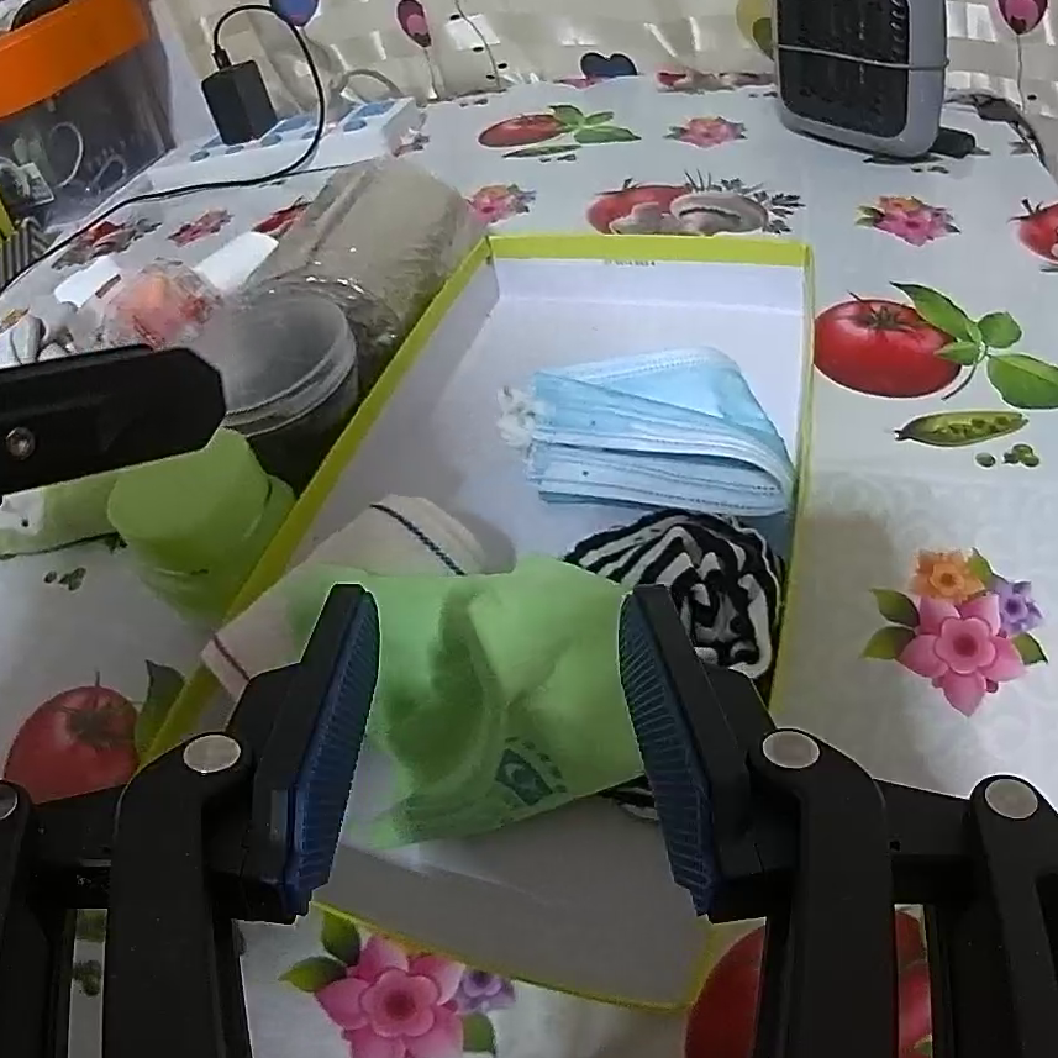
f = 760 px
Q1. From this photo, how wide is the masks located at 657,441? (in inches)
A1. about 3.5 inches

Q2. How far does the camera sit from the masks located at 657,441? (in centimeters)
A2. about 21.6 centimeters

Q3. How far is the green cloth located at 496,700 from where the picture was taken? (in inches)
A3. about 6.1 inches

